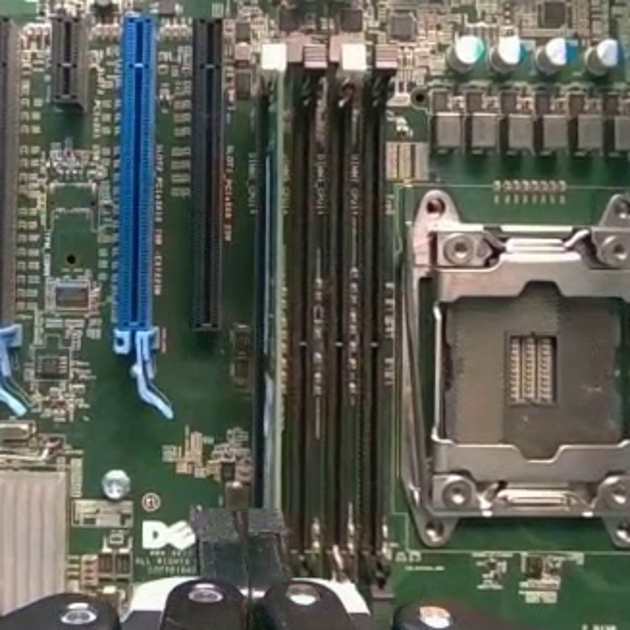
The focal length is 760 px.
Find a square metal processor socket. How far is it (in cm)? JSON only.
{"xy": [532, 368], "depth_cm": 22.3}
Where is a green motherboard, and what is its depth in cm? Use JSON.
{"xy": [51, 251], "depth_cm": 22.8}
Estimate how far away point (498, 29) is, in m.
0.229
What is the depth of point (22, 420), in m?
0.226
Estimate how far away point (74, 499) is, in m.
0.225
